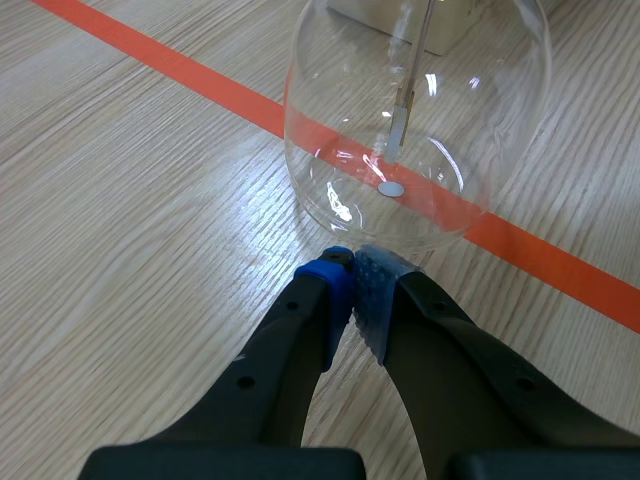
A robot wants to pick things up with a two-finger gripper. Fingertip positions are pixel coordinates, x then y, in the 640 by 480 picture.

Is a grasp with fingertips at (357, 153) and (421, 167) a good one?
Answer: No

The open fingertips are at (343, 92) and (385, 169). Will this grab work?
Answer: No

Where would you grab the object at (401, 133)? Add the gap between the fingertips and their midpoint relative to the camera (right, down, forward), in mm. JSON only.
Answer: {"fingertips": [[367, 124], [427, 137]], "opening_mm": 31, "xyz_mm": [37, -59, 196]}

